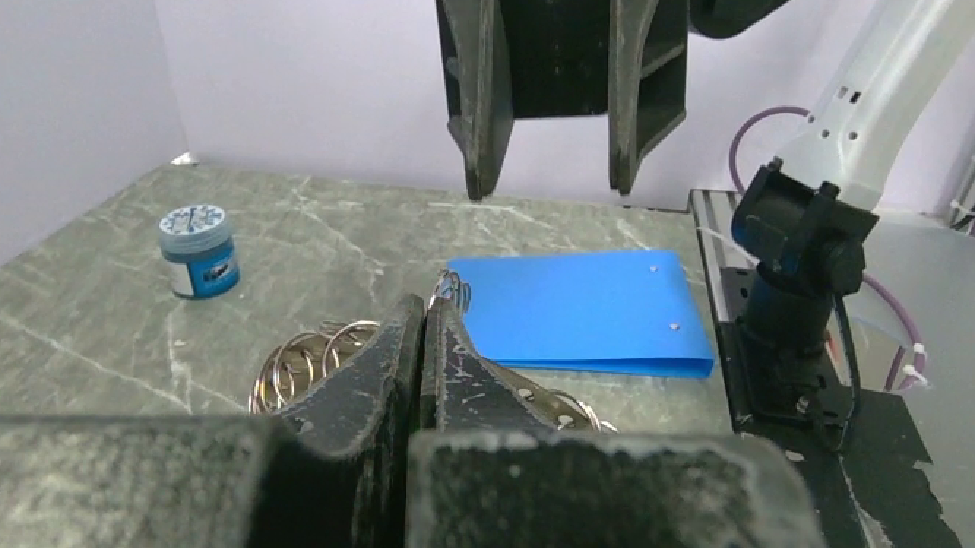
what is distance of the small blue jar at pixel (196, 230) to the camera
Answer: 57.4cm
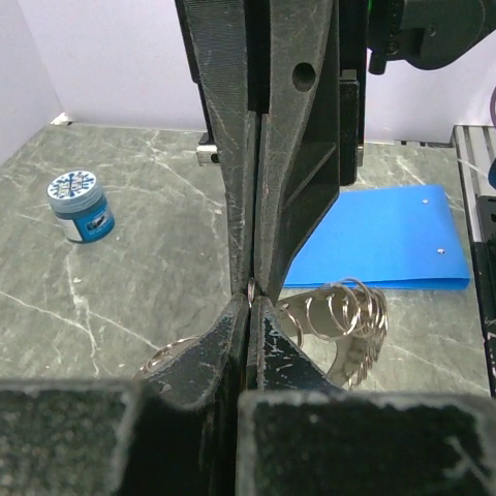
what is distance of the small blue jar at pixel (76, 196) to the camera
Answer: 52.6cm
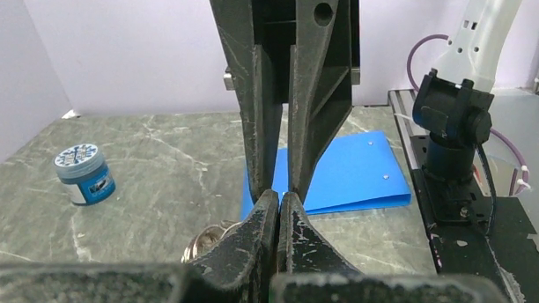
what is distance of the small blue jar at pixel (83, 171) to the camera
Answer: 53.1cm
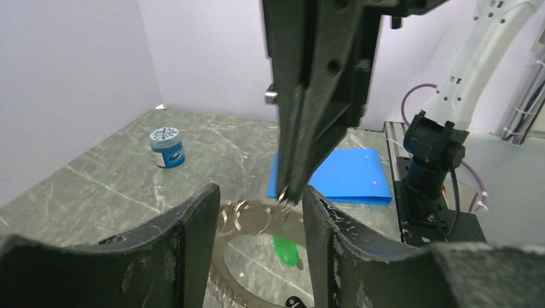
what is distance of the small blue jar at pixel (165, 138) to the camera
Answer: 57.9cm
